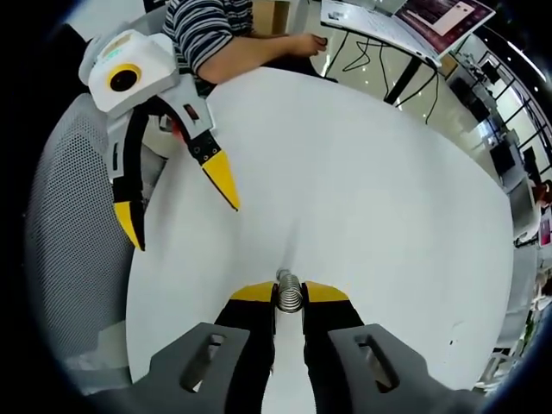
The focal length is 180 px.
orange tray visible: no
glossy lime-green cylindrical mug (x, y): can't see any glossy lime-green cylindrical mug
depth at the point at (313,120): 26.5 centimetres
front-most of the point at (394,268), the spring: the spring
